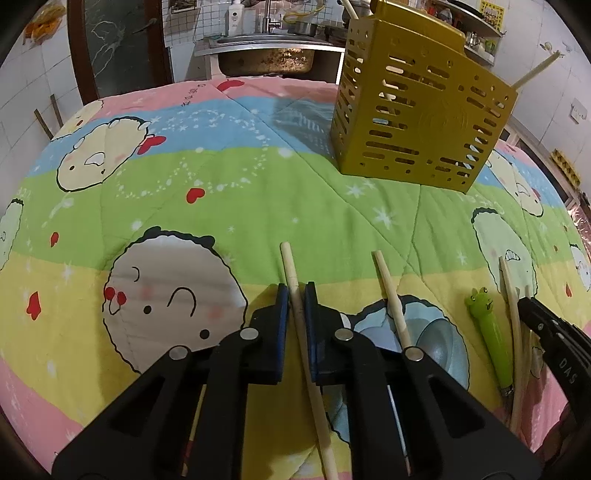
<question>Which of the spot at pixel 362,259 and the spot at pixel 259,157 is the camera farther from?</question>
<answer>spot at pixel 259,157</answer>
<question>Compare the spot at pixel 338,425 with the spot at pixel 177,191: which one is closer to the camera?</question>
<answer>spot at pixel 338,425</answer>
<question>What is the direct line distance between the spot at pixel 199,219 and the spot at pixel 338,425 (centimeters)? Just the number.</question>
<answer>14.9</answer>
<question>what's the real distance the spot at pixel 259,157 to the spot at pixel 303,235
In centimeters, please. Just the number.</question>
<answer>8.1</answer>
